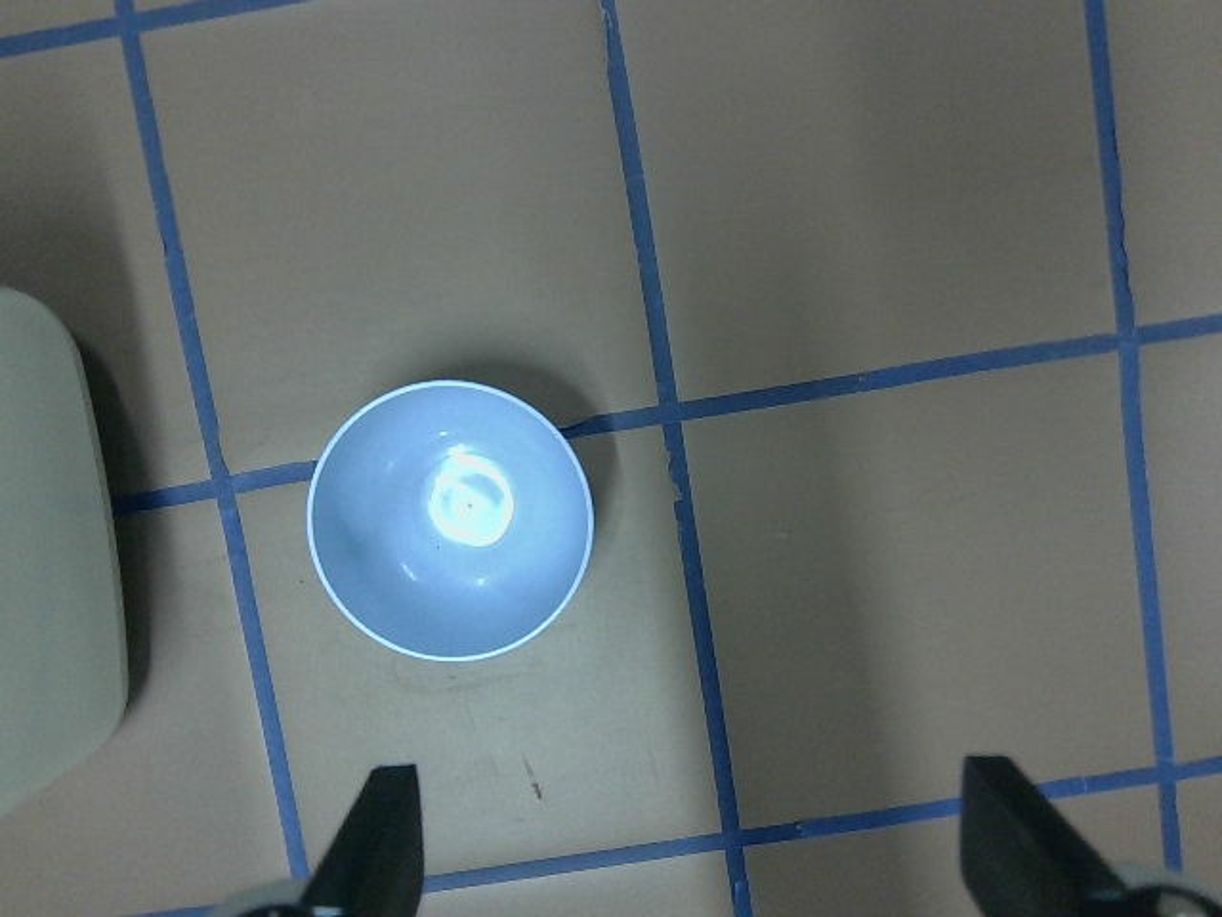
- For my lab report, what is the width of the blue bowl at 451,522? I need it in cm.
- Roughly 13.7 centimetres.
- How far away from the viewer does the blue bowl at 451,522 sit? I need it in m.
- 0.476 metres.
